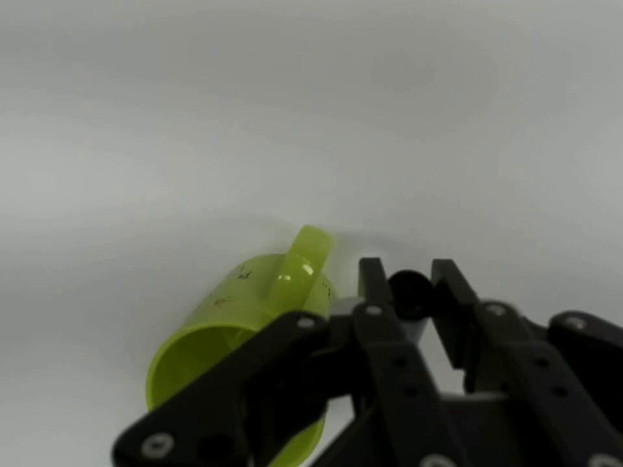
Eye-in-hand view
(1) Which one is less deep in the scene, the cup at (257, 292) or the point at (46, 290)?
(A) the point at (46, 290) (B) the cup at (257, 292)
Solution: B
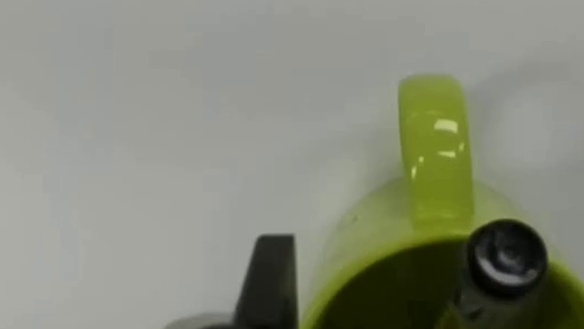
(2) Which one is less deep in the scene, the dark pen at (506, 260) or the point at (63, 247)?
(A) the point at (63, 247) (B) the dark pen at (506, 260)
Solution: B
